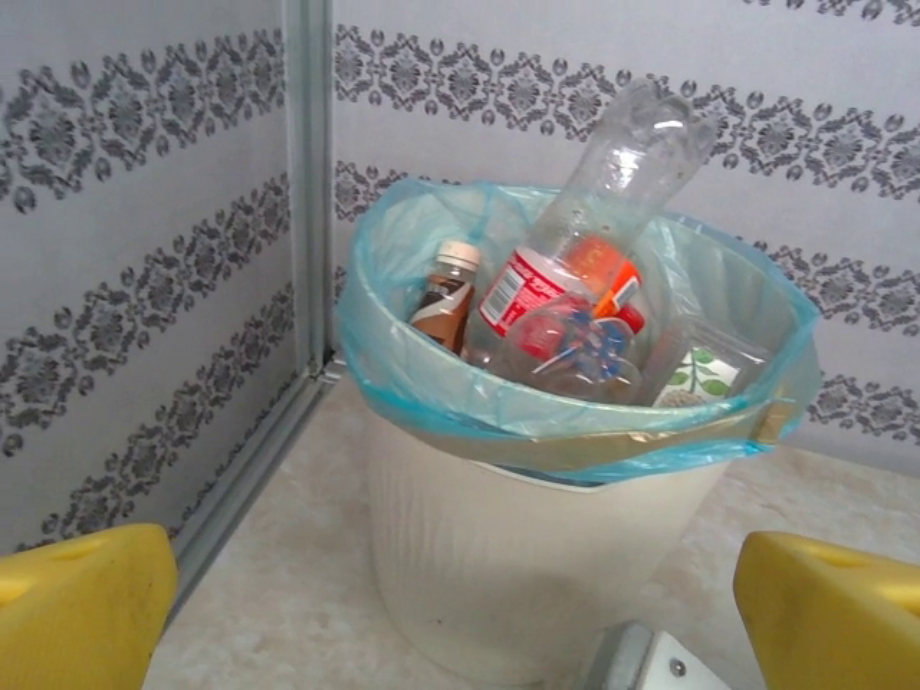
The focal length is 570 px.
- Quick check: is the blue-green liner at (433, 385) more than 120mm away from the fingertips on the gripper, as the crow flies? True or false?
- true
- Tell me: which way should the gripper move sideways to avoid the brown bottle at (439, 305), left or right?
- right
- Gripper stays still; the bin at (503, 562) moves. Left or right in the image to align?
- left
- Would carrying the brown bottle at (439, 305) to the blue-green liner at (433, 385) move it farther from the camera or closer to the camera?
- closer
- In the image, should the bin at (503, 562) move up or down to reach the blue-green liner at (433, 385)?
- up
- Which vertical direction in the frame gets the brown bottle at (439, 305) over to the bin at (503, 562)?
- down
